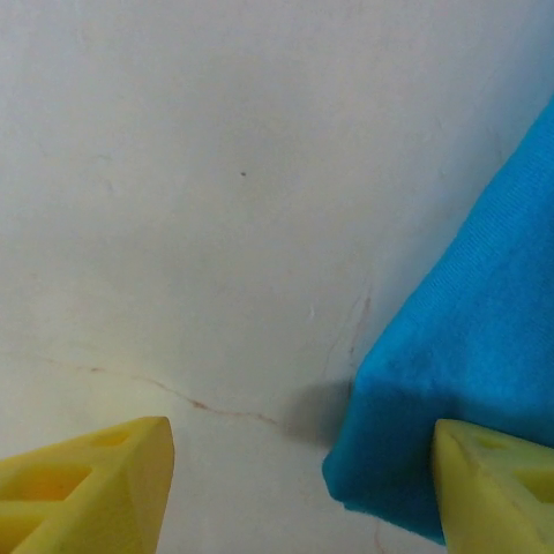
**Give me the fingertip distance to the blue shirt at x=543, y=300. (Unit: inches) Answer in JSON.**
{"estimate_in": 2.2}

